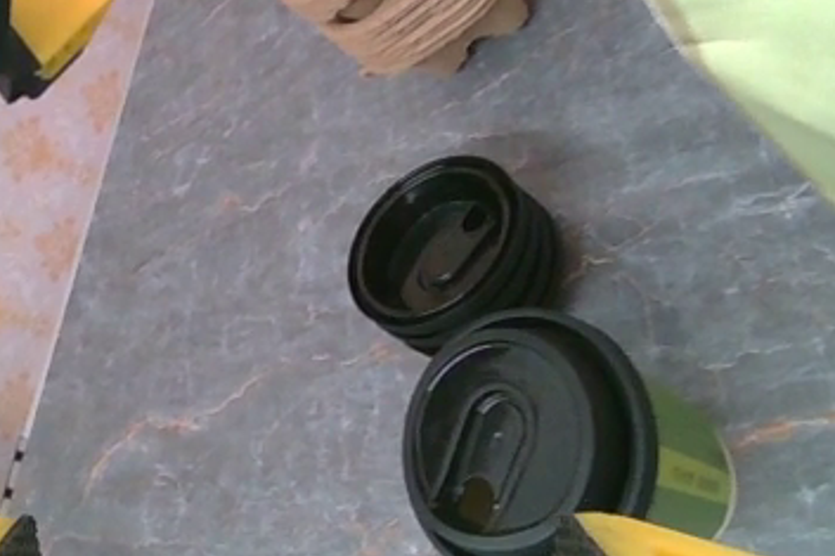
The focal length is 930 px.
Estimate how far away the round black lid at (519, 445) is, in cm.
29.0
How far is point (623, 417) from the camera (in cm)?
27.4
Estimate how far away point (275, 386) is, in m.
0.540
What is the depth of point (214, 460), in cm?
55.6
